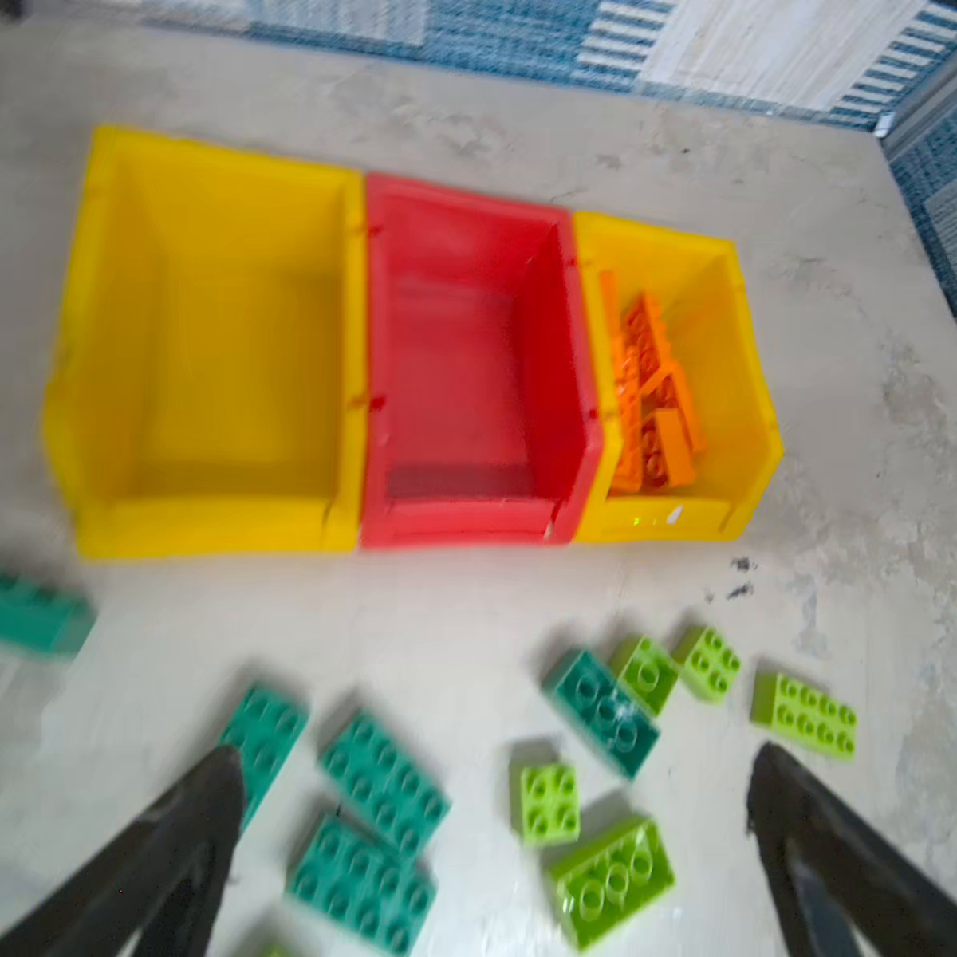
If I push the yellow bin at pixel 202,427 from its left side, will it move away from the centre or toward the centre of the photo?
A) away from the centre
B) toward the centre
B
To slip past the yellow bin at pixel 202,427 without contact, should the gripper travel along the left or right part of the frame?
A) left
B) right
B
